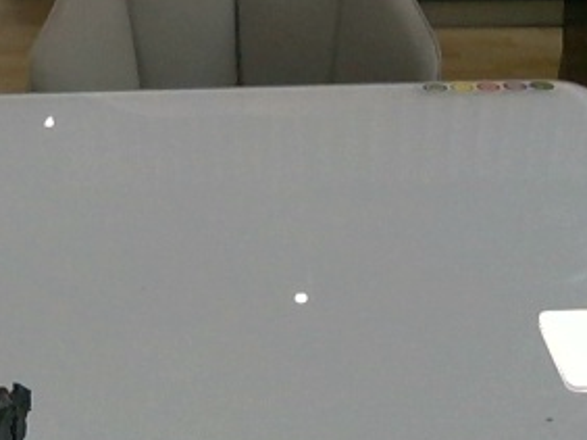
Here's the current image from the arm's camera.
**Depth order question: does the spot at (46, 172) come after the spot at (344, 299) going away from the camera? Format: JSON**
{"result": true}

**By how much does the camera's distance to the spot at (267, 74) exceed its distance to the spot at (348, 132), in meters? Roughly is fine. Format: JSON**
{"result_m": 0.24}

**Looking at this photo, what's the depth of the spot at (461, 109), in meters? Roughly is fine. Format: JSON**
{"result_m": 0.84}

**Using depth, how far is the spot at (267, 74) from the spot at (461, 109), in meters? Roughly is fine. Format: JSON**
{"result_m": 0.29}

